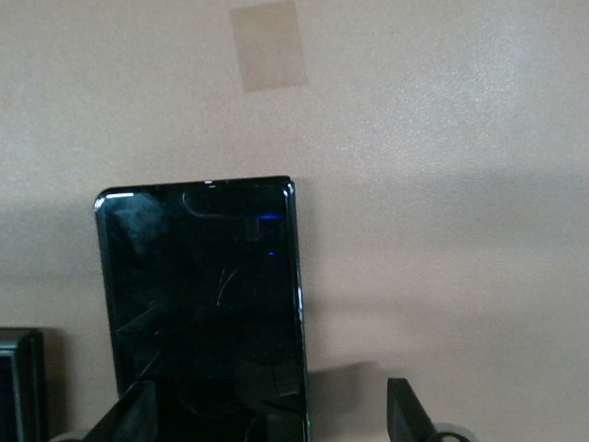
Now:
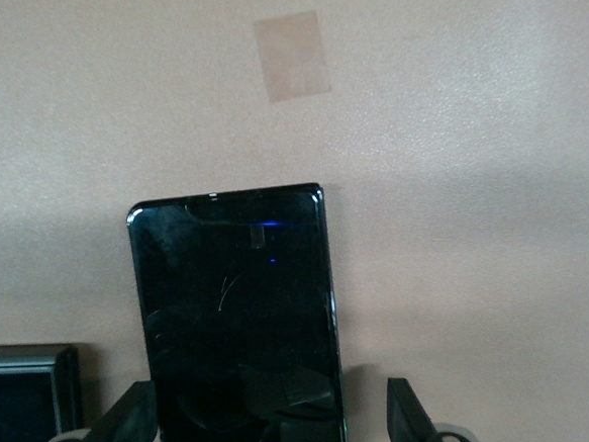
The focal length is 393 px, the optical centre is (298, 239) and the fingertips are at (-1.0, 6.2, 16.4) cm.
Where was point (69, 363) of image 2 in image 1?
[32, 348]
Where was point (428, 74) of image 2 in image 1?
[407, 70]
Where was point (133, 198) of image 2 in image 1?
[103, 184]
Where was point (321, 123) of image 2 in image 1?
[296, 116]
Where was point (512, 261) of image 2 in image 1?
[484, 263]
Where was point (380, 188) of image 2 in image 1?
[353, 184]
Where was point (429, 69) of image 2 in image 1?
[408, 65]
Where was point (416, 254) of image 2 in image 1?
[388, 252]
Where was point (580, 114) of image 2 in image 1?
[558, 118]
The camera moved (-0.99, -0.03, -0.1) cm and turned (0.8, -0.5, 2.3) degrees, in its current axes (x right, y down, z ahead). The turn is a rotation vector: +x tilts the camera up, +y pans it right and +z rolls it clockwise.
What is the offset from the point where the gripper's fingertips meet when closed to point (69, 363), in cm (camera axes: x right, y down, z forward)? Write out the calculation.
Match in image 1: (32, 348)
Lens distortion: small
With the camera's turn undone = (32, 348) rotated by (-0.8, 0.5, -2.3) degrees = (41, 364)
Disparity in x = 41 - 69 = -28 px
Pixels from centre = 41 - 298 = -257 px
Depth = (focal length * move right - pixels from centre * move ahead) / disparity = (393 * (-0.99) - (-257) * (-0.1)) / (-28) = (-389.07 - 25.7) / (-28) = -414.77 / (-28) = 14.8 cm
Right of the camera = (x - centre x) * depth / focal length = (69 - 298) * 14.8 / 393 = -8.6 cm
Down from the camera = (y - centre y) * depth / focal length = (363 - 239) * 14.8 / 393 = 4.7 cm
Offset = (right, down, depth) - fingertips = (-8.6, 4.7, 14.8) - (-1.0, 6.2, 16.4) = (-7.6, -1.5, -1.6) cm
Between the fingers? no
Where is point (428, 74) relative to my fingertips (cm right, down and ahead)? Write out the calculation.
Match in image 1: (407, 70)
Lens distortion: small
With the camera's turn undone = (407, 70) rotated by (-0.8, 0.5, -2.3) degrees = (403, 72)
Disparity in x = 403 - 428 = -25 px
Pixels from centre = 403 - 298 = 105 px
Depth = (focal length * move right - pixels from centre * move ahead) / disparity = (393 * (-0.99) - 105 * (-0.1)) / (-25) = (-389.07 - (-10.5)) / (-25) = -378.57 / (-25) = 15.1 cm
Right of the camera = (x - centre x) * depth / focal length = (428 - 298) * 15.1 / 393 = 5.0 cm
Down from the camera = (y - centre y) * depth / focal length = (74 - 239) * 15.1 / 393 = -6.3 cm
Offset = (right, down, depth) - fingertips = (5.0, -6.3, 15.1) - (-1.0, 6.2, 16.4) = (6.0, -12.5, -1.3) cm
Between the fingers? no
